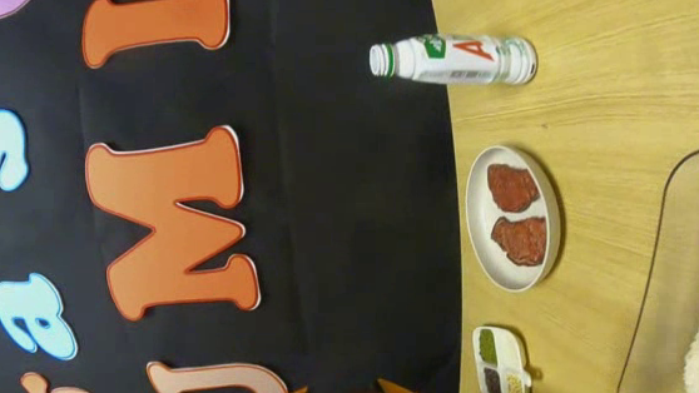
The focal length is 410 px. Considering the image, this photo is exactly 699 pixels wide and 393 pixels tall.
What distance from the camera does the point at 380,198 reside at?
29.14 inches

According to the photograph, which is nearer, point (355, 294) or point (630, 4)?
point (630, 4)

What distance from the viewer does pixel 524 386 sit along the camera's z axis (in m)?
0.454

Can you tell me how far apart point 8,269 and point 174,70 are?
23.87 inches

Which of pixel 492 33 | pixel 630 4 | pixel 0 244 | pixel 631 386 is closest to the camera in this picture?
pixel 630 4

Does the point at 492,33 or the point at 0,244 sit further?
the point at 0,244

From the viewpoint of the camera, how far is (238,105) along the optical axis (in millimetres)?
671

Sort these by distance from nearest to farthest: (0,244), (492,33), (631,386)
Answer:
(631,386)
(492,33)
(0,244)

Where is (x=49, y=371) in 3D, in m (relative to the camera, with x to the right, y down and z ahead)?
(-0.713, 0.463, 0.672)

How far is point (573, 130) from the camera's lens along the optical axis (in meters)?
0.371

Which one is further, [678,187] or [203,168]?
[203,168]

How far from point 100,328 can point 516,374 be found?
778mm

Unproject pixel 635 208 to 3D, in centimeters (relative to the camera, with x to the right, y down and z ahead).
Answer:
(25.8, 0.9, 29.7)

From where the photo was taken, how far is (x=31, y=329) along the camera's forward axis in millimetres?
653

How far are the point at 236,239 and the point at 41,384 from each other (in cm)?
70.9

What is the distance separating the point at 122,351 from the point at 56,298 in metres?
0.189

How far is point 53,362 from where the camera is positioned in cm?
67.1

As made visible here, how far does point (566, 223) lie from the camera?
0.405m

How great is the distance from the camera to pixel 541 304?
1.526 ft

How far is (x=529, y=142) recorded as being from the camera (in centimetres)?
45.6

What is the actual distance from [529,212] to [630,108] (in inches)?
8.44

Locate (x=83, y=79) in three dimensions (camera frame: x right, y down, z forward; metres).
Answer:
(-0.496, -0.256, 0.608)

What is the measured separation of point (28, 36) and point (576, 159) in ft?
3.199
